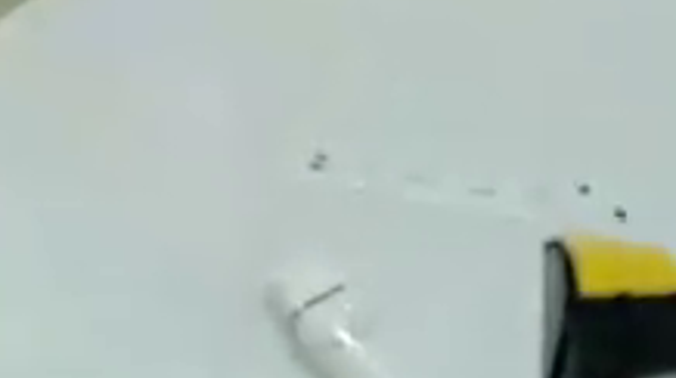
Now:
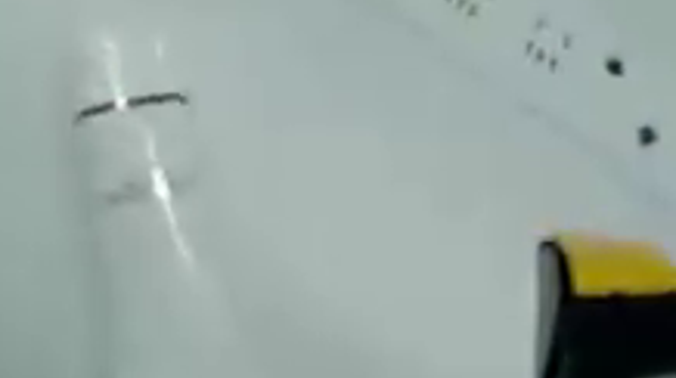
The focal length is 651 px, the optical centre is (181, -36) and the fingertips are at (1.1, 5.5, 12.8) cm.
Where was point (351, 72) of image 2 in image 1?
[436, 245]
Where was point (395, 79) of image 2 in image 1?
[462, 240]
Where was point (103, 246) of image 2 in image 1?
out of view
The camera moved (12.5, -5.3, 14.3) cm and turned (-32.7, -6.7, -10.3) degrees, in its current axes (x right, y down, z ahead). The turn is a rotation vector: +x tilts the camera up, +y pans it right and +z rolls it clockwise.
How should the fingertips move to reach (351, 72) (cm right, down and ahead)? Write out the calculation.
Match in image 1: (436, 245)
Lens distortion: too large to triangulate
Estimated depth ≈ 24.5 cm
Right of the camera ≈ 6.6 cm
Down from the camera ≈ 4.2 cm
From the fingertips = (right, down, depth) − fingertips = (6.6, 4.2, 24.5) − (1.1, 5.5, 12.8) = (5.5, -1.3, 11.7) cm
Between the fingers? no
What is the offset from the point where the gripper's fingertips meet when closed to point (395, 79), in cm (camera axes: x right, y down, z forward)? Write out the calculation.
Match in image 1: (462, 240)
Lens distortion: too large to triangulate
Estimated depth ≈ 24.1 cm
Right of the camera ≈ 8.3 cm
Down from the camera ≈ 4.5 cm
From the fingertips = (right, down, depth) − fingertips = (8.3, 4.5, 24.1) − (1.1, 5.5, 12.8) = (7.2, -1.0, 11.3) cm
Between the fingers? no
